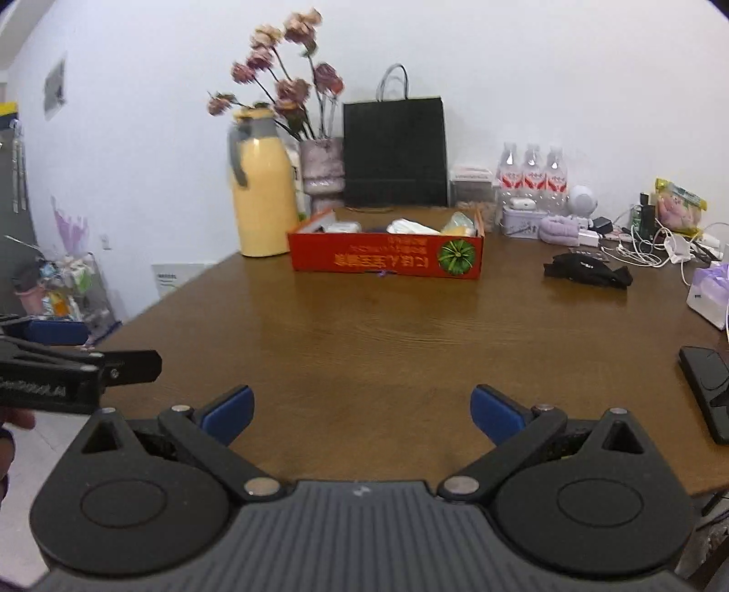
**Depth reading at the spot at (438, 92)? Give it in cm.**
73 cm.

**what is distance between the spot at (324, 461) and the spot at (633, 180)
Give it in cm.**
98 cm.

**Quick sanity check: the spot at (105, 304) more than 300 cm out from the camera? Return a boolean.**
False

